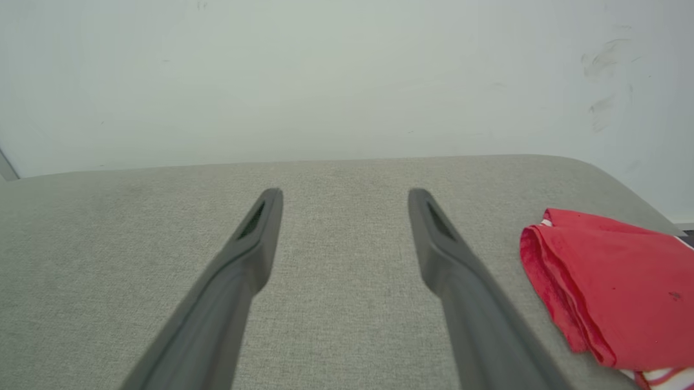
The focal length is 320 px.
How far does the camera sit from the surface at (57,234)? 38.2 centimetres
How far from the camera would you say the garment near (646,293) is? 23.6 centimetres
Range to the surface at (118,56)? 61.1 centimetres
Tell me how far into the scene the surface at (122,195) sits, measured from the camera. 46.1 centimetres
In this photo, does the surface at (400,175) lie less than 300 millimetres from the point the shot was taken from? no
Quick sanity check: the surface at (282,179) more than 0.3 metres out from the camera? yes
